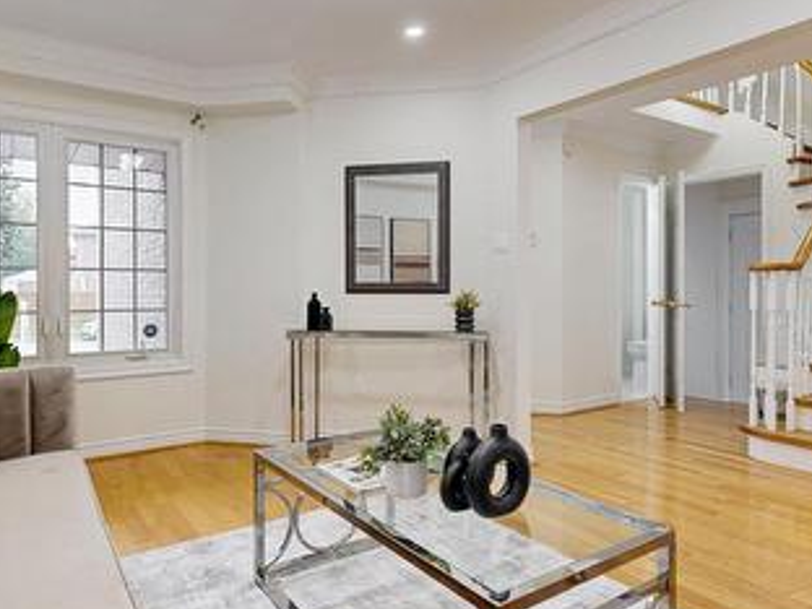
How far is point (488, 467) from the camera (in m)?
1.71
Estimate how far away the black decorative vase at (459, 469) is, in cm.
175.6
